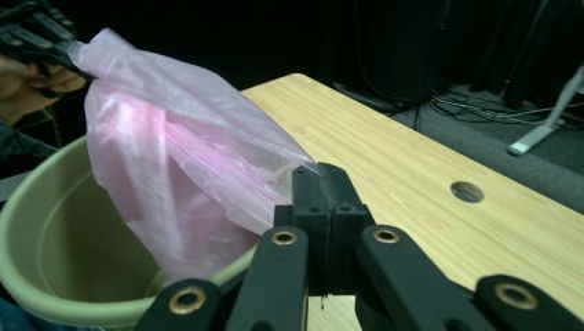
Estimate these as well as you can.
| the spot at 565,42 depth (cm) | 168 |
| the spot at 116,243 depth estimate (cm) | 30 |
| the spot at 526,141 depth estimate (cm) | 161 |
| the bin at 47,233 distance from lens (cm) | 23 |
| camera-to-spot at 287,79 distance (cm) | 82 |
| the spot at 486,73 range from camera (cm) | 206 |
